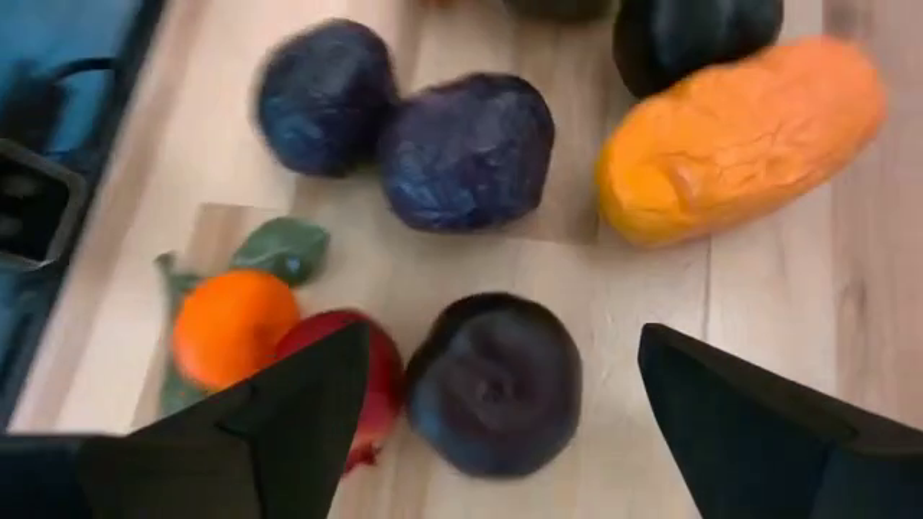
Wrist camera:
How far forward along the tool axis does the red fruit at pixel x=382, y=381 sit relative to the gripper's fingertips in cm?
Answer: 2.8
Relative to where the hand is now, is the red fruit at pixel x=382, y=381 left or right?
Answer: left
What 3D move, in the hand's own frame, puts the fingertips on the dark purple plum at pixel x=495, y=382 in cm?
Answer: 0.2 left, 1.9 down and 1.1 forward
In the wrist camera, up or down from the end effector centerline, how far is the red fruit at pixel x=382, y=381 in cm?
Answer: 3.0 down
